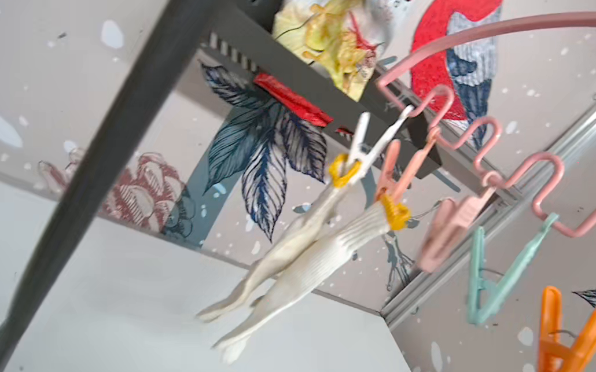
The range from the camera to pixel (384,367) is 33 inches.
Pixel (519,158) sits 36 inches from the camera.
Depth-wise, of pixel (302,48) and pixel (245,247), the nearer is pixel (302,48).
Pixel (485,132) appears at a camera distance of 33 inches.
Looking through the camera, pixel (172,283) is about 24 inches away.
